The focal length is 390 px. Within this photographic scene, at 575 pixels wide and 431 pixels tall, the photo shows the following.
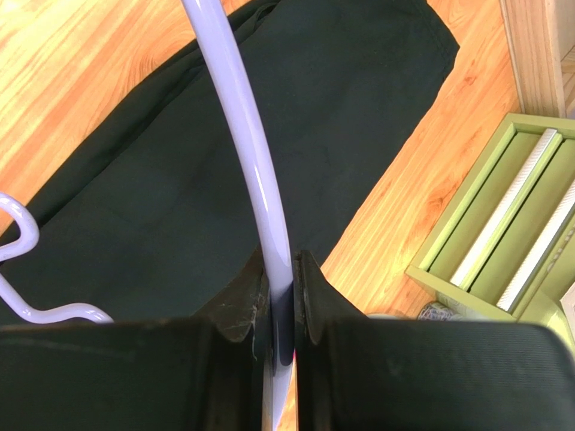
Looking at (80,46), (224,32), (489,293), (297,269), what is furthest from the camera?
(489,293)

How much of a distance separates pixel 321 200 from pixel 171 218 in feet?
0.481

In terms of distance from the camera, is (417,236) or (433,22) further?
(417,236)

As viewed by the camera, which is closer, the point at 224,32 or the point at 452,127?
the point at 224,32

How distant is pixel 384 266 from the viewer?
19.97 inches

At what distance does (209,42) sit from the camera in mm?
82

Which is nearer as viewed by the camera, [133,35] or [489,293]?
[133,35]

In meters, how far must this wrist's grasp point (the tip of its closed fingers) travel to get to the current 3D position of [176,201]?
0.179

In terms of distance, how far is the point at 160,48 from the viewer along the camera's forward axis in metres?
0.283

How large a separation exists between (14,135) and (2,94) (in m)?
0.026

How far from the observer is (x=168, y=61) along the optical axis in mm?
284

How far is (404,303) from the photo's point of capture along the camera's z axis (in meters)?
0.560

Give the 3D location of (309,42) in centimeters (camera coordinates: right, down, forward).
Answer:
(1.8, -13.9, 30.8)

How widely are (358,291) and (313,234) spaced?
0.482ft

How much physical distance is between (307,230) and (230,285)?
0.920 ft

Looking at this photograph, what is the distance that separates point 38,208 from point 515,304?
0.468 metres

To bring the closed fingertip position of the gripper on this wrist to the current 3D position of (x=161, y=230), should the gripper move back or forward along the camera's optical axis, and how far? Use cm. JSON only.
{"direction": "forward", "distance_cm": 15.7}

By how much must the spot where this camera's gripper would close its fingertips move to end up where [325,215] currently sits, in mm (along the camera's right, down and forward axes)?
(39, -17, 238)

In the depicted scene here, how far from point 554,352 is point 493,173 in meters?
0.577

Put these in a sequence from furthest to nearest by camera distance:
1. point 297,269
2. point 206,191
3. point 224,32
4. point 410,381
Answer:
point 206,191 > point 297,269 > point 224,32 > point 410,381

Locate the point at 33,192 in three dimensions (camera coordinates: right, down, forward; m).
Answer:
(-0.177, -0.016, 0.267)

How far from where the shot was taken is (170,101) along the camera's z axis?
278 millimetres

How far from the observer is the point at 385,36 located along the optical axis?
0.343 meters

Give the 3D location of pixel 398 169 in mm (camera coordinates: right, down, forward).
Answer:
(134, -55, 467)

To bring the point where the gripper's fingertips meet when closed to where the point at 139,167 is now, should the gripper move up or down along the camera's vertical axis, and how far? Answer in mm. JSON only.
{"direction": "up", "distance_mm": 51}

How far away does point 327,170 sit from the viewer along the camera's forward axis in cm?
37.1

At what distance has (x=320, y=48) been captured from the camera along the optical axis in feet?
1.035
